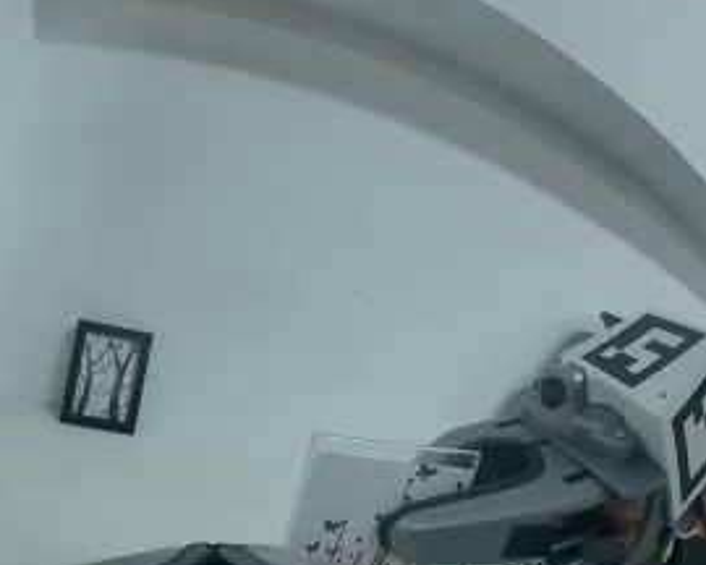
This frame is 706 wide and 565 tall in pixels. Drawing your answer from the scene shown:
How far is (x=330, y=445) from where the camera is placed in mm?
160

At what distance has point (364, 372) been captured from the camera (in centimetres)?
64.5

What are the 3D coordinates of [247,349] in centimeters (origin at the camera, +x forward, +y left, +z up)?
(56.8, 15.3, -9.8)

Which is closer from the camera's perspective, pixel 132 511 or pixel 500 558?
pixel 500 558

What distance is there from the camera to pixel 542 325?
2.612 ft

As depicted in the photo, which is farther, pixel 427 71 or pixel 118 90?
pixel 427 71

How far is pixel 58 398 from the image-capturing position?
0.449m

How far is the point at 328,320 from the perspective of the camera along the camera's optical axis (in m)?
0.619

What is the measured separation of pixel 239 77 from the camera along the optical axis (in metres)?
0.566

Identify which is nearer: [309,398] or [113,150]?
[113,150]

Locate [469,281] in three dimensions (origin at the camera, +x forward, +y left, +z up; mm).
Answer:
(722, -202, 4)

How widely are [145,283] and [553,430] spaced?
19.92 inches

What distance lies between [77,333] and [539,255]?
0.815 m

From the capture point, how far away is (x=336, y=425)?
2.056 feet

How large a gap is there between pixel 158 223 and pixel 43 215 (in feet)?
0.566

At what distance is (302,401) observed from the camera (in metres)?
0.603

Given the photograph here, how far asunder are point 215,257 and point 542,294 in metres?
0.614

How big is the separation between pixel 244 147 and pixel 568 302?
0.684 meters

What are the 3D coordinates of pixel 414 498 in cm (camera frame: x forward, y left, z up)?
(17.6, -3.4, -9.9)

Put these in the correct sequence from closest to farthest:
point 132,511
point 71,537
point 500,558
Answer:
point 500,558
point 71,537
point 132,511

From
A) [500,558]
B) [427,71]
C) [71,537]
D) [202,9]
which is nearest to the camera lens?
[500,558]

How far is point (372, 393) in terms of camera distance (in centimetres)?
65.1

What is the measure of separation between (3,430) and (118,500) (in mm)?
195
